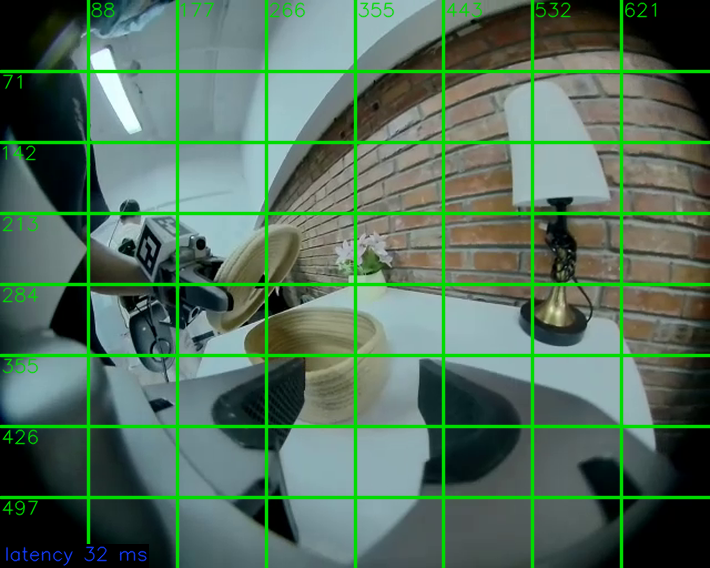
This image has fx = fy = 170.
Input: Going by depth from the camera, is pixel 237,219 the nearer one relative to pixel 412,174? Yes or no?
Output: no
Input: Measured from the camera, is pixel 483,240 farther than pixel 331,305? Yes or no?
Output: no
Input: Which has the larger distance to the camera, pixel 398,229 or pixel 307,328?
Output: It's pixel 398,229.
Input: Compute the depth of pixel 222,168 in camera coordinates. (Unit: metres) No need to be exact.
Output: It's about 2.00 m away.
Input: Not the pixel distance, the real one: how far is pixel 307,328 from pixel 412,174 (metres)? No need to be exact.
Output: Looks like 0.48 m.
